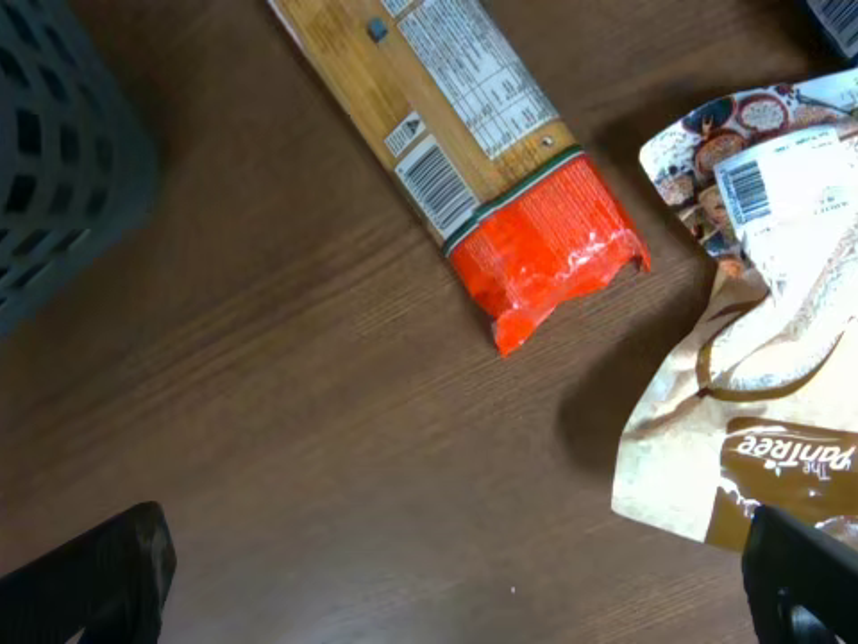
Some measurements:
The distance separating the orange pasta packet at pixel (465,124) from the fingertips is 8.6 inches.
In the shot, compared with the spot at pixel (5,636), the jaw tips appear higher.
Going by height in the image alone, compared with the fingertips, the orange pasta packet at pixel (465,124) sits higher.
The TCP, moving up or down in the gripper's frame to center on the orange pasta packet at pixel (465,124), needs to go 1.7 inches up.
